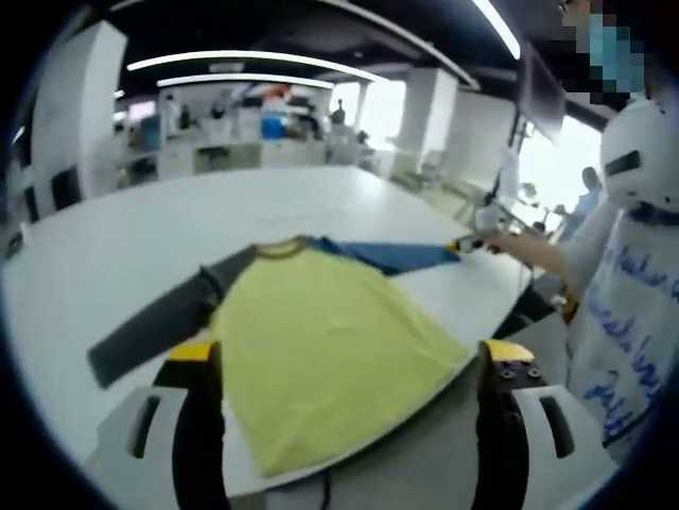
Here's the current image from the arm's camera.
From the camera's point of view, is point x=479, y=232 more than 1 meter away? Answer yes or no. No
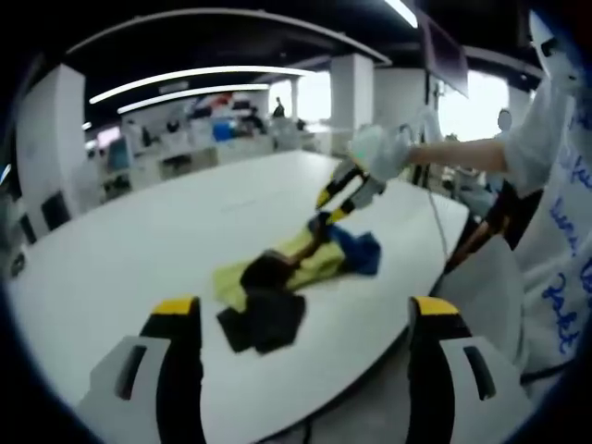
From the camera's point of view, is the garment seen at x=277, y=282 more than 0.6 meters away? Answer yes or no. No
